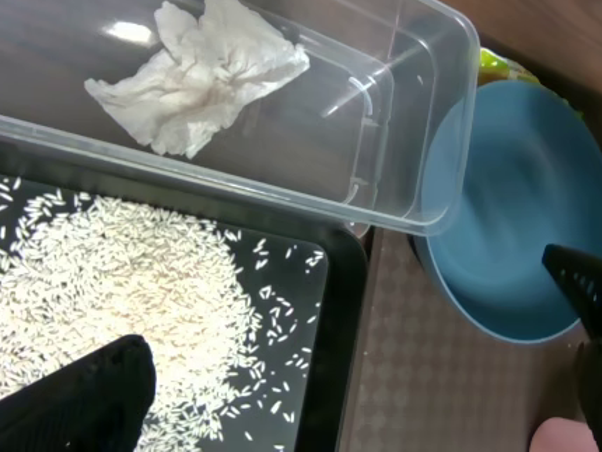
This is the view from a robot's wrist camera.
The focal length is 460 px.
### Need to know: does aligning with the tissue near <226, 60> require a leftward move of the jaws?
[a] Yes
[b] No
a

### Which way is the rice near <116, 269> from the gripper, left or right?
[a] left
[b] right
a

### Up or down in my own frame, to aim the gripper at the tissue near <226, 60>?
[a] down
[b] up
b

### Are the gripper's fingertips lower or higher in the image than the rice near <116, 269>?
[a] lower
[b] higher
a

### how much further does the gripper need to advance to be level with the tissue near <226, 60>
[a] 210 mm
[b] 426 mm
a

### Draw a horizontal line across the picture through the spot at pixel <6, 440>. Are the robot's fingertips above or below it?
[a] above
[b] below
a

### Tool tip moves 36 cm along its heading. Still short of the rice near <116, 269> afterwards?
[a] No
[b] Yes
a

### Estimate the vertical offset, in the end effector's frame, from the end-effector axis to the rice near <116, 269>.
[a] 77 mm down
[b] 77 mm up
a

